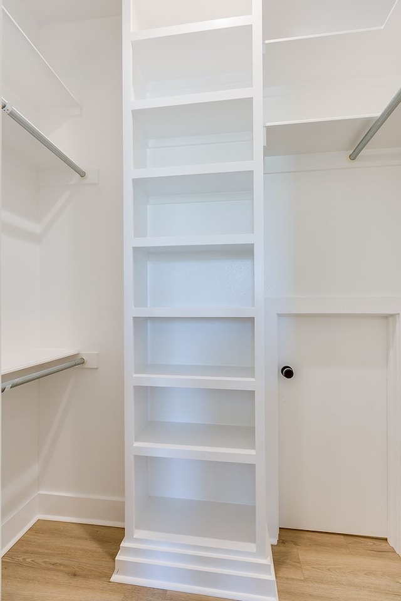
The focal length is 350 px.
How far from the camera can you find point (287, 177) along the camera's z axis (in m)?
1.69

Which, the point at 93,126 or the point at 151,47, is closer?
the point at 151,47

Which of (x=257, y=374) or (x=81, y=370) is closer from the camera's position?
(x=257, y=374)

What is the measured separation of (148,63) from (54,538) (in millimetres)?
2191

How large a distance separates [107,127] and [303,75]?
0.97 meters

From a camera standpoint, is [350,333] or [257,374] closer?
[257,374]

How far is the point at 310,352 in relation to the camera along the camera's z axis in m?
1.70

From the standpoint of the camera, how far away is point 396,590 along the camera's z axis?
1.36m

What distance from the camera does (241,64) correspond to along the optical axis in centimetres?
160

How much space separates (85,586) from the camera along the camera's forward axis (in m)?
1.38

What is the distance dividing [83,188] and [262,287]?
42.5 inches

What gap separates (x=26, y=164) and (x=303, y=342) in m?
1.61

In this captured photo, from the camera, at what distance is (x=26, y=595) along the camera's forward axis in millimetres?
1338

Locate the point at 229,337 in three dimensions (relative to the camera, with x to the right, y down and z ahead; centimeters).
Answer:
(14, 18, 170)

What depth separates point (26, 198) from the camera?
1756 millimetres

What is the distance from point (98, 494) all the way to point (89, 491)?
2.0 inches

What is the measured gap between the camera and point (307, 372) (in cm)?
170

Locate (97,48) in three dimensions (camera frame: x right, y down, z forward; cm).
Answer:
(-52, -128, 180)

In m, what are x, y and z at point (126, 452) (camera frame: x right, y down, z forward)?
(-0.30, 0.62, 1.45)

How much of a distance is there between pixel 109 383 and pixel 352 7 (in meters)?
2.03

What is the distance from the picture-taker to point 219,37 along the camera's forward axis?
1.41 m
